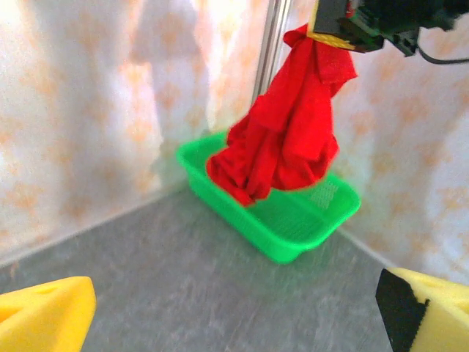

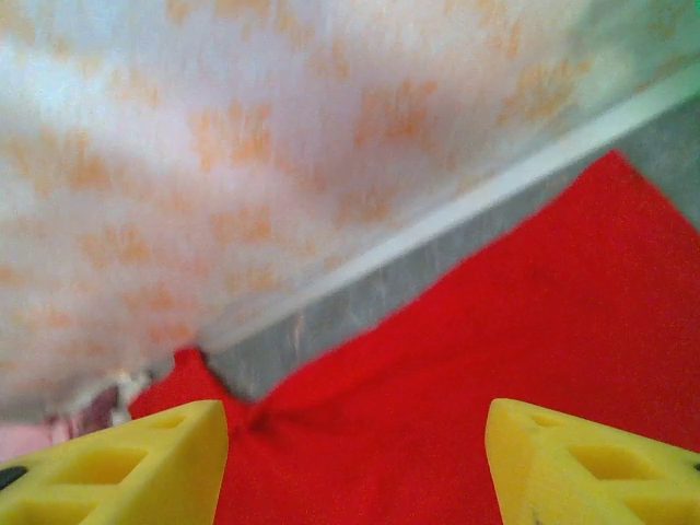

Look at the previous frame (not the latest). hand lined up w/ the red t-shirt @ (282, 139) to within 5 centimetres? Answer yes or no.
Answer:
no
